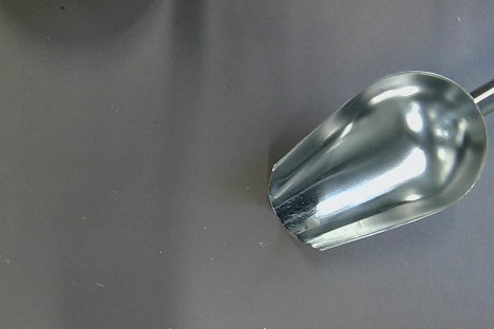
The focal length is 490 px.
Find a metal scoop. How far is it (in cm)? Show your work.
Pixel: (381, 163)
Edges: (392, 75), (437, 211)
Size in the image = sqrt((437 - 392)**2 + (211 - 75)**2) = 143 px
Real size ~ 9.7 cm
Depth = focal length * real size / size in the image = 490 * 9.7 / 143 = 33.2 cm
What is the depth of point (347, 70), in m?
0.367
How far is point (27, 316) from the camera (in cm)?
36.4
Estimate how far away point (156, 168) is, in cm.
36.7
